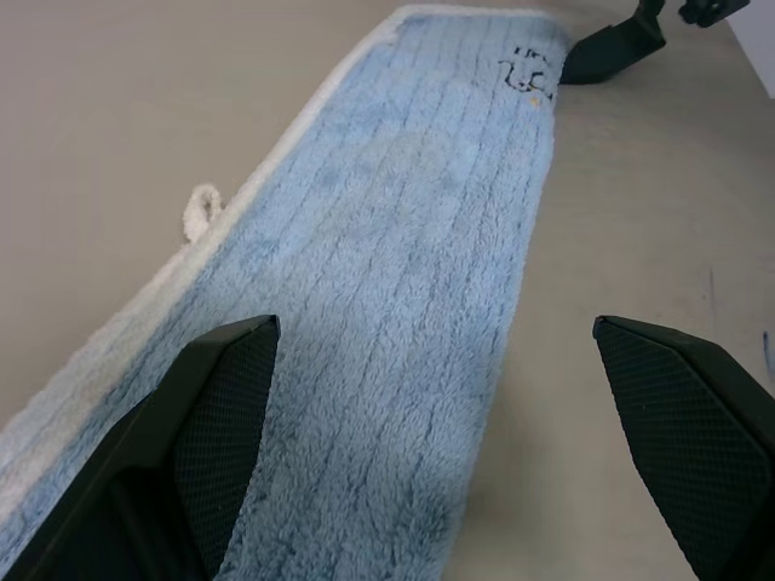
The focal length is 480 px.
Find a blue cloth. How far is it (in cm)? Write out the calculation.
Position in the image: (383, 239)
Opposite edges: (254, 201), (496, 382)
Size in pixels = sqrt((496 - 254)**2 + (382 - 201)**2) = 302 px
Physical size ~ 10.2 cm
Distance = focal length * physical size / size in pixels = 480 * 10.2 / 302 = 16.2 cm
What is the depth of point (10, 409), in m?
0.121
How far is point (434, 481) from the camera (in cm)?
11.5
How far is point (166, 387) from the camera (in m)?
0.068
